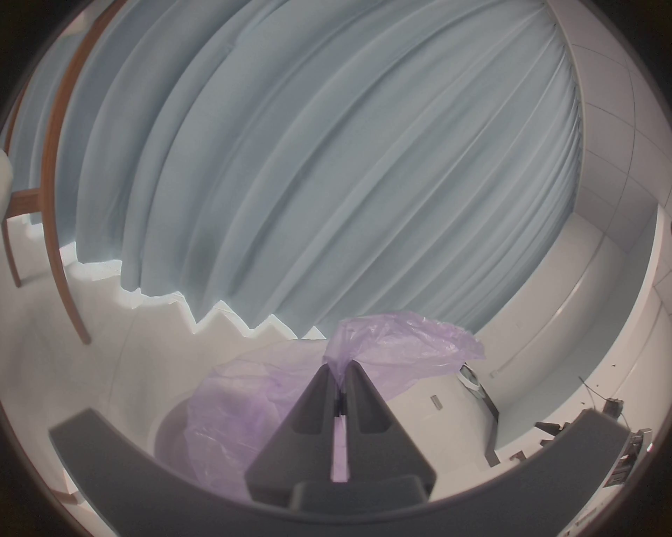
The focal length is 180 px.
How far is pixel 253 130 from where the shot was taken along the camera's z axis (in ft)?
1.084

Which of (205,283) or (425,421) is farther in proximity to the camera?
(425,421)

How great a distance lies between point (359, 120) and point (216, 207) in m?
0.422

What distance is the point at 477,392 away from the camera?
1.503 meters

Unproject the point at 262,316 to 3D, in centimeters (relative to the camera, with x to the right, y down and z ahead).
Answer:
(-26.0, 16.7, 60.5)

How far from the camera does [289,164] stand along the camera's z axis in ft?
1.271

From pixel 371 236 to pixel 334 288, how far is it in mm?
218

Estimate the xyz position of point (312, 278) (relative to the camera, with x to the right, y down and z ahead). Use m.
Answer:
(-0.084, 0.034, 0.650)

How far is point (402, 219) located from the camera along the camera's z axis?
1.730ft

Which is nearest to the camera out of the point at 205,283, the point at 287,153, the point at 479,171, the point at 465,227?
the point at 287,153

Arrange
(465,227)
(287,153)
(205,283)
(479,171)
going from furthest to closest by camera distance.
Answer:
(465,227), (479,171), (205,283), (287,153)

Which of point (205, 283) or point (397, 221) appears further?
point (397, 221)

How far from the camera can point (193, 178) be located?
0.305 m

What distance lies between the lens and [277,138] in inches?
11.56

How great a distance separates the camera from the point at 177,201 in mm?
308

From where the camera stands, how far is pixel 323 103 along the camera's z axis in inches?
11.14

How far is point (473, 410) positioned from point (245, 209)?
7.714ft

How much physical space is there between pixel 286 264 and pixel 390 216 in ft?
1.136

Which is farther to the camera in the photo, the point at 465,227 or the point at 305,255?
the point at 465,227

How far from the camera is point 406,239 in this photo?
64.8 centimetres

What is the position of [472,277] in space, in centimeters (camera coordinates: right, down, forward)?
(85.9, 5.2, 96.8)

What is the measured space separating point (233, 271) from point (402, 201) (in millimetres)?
577
